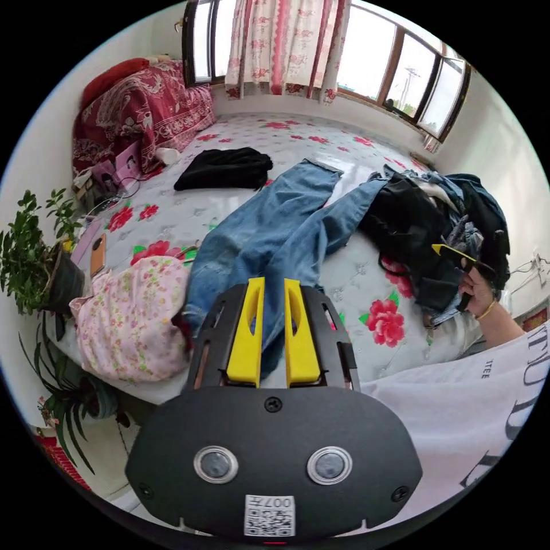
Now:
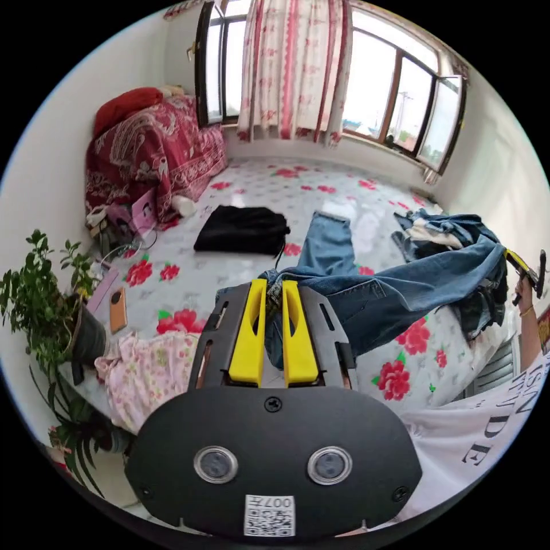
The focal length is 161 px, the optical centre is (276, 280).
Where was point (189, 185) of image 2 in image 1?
[174, 137]
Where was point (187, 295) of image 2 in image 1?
[163, 228]
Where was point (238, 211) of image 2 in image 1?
[221, 153]
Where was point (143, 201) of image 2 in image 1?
[127, 154]
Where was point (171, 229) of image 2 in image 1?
[154, 177]
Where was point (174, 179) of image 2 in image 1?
[158, 131]
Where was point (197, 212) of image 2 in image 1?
[181, 160]
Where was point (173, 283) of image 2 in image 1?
[151, 220]
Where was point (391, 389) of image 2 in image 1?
[383, 332]
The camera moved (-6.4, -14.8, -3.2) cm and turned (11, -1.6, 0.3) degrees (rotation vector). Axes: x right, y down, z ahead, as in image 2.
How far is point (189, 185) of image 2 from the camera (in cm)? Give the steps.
In image 1: (174, 137)
Lens distortion: too large to triangulate
Estimated depth ≈ 89.4 cm
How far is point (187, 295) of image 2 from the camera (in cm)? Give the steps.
In image 1: (163, 228)
Lens distortion: too large to triangulate
Estimated depth ≈ 56.2 cm
